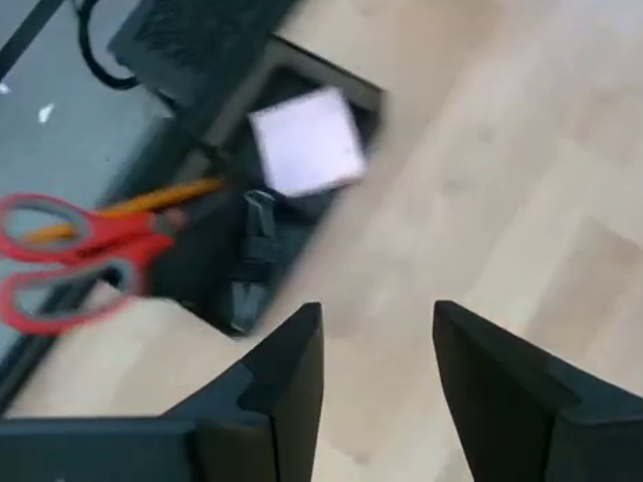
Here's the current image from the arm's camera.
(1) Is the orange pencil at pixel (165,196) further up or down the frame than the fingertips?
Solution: up
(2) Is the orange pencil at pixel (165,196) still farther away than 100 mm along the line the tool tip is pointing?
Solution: yes
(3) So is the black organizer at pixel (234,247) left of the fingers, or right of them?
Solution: left
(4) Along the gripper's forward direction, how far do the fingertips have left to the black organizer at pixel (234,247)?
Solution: 220 mm
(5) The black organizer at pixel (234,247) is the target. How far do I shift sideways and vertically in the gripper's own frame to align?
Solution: left 87 mm; down 68 mm
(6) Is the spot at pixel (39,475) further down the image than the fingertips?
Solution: yes
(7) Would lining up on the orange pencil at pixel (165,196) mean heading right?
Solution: no
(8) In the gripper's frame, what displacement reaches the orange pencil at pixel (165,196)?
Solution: left 130 mm; down 25 mm; forward 208 mm
